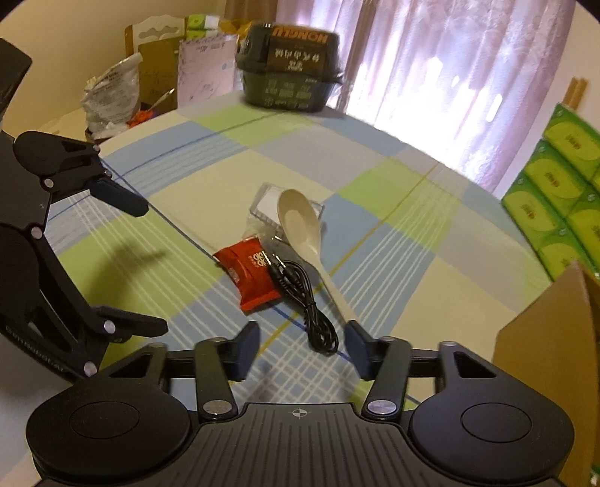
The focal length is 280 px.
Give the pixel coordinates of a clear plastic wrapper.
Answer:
[268,204]

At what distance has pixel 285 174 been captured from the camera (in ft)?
1.15

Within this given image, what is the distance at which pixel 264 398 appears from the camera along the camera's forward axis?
0.583 ft

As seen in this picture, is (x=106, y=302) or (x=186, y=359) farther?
(x=106, y=302)

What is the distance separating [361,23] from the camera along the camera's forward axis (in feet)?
3.00

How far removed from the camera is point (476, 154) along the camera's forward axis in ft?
3.36

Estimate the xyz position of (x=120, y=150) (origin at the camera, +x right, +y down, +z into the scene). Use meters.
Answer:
(-0.269, -0.167, 0.345)

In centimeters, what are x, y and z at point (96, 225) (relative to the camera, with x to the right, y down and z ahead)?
(-21.7, -3.7, 24.8)

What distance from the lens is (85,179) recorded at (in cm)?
14.7

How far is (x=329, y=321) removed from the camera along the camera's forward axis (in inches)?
8.47

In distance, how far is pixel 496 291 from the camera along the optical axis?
28.1cm

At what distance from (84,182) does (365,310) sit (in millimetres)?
244

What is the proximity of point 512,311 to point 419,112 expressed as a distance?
1140mm

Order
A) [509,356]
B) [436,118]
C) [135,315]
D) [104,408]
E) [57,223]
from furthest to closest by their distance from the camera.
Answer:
[436,118] > [57,223] > [509,356] > [135,315] > [104,408]

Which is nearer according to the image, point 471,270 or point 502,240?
point 471,270

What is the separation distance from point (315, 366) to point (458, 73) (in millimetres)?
1298

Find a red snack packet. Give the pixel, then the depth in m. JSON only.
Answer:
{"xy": [252, 273], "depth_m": 0.224}

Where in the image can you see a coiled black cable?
(303, 295)

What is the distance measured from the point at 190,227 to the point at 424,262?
24.9 cm

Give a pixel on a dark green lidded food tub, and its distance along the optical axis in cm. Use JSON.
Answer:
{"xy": [290, 82], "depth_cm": 43.4}

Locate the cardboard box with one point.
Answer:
(554,344)

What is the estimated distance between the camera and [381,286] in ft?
0.85

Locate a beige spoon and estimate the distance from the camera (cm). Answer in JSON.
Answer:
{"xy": [306, 232], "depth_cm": 23.1}
